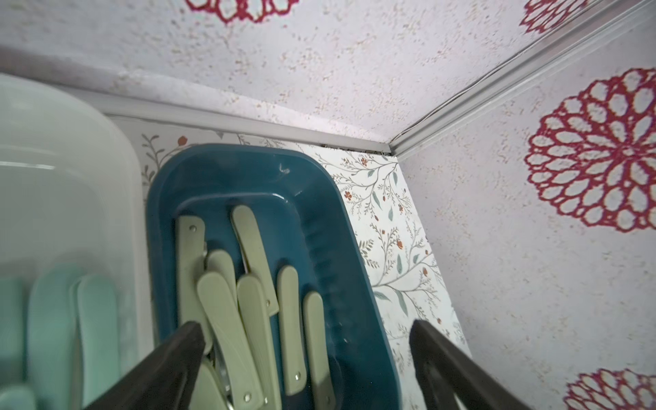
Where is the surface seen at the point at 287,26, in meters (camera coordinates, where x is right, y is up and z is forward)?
(-0.023, 0.155, 0.215)

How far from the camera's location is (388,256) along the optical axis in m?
0.332

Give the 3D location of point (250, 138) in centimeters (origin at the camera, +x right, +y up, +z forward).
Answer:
(-7.8, 7.7, 29.0)

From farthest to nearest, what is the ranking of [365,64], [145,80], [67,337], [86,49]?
1. [365,64]
2. [145,80]
3. [86,49]
4. [67,337]

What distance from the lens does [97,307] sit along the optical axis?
0.428ft

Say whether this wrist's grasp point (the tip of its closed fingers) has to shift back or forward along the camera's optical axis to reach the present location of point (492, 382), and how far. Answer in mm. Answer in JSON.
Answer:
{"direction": "back", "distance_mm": 38}

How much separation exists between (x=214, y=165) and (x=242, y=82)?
115 millimetres

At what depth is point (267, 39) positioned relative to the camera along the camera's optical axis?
8.68 inches

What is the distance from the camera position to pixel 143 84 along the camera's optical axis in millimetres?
220

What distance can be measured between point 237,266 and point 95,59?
199 millimetres

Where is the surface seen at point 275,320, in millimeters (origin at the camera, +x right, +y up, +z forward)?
(-33, -99, 208)

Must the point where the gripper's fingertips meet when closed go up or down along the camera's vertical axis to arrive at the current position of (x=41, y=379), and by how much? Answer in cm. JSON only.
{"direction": "down", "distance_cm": 3.1}

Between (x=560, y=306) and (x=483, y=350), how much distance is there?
0.511 ft

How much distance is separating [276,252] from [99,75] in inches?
8.46

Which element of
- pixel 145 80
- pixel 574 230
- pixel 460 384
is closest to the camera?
pixel 460 384

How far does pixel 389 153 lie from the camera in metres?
0.495

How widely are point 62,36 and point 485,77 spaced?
1.777 feet

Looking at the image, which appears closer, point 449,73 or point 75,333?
point 75,333

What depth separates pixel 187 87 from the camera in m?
0.238

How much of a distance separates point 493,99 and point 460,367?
0.507 m

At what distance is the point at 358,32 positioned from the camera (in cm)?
24.5

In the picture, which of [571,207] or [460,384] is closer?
[460,384]

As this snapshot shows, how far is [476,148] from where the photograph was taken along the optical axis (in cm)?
44.6

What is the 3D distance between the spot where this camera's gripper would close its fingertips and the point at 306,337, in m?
0.140

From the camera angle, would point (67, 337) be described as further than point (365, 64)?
No

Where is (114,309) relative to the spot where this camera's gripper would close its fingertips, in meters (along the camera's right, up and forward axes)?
(-0.115, -0.007, 0.039)

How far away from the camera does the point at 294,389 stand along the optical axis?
188 millimetres
